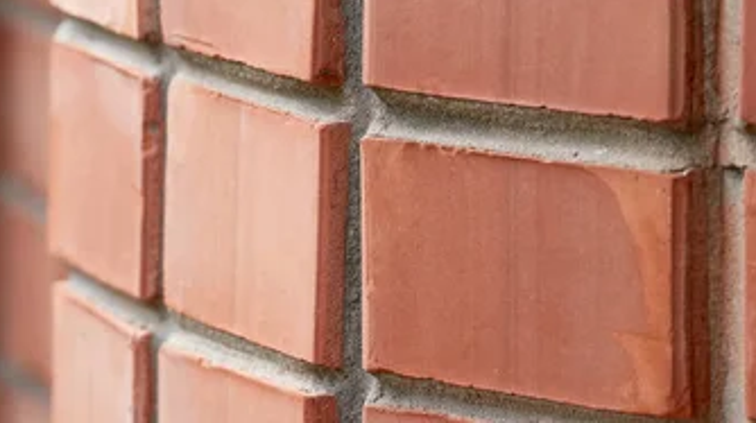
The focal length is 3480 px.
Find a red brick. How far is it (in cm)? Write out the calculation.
Pixel: (535, 274)
Opposite edges: (363, 229), (698, 324)
Apparent size = sqrt((698 - 363)^2 + (324 - 229)^2) = 348 px
Real size ≈ 10.8 cm
Distance = focal length * real size / apparent size = 3480 * 10.8 / 348 = 108.0 cm
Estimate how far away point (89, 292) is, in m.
1.23
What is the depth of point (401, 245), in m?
1.10
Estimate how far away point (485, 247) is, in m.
1.09
